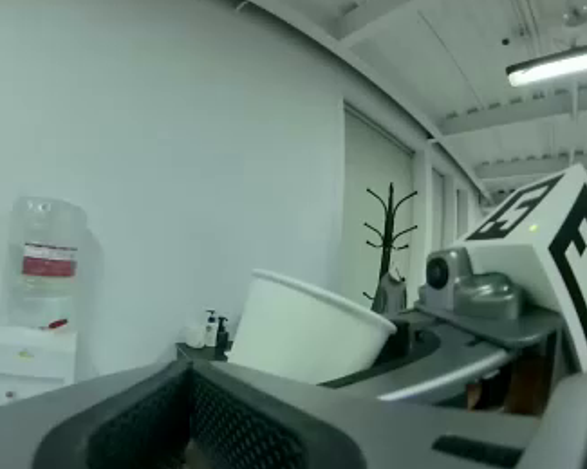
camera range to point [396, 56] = 6.8 feet
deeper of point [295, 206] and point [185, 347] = Point [295, 206]
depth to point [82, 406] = 0.2 feet
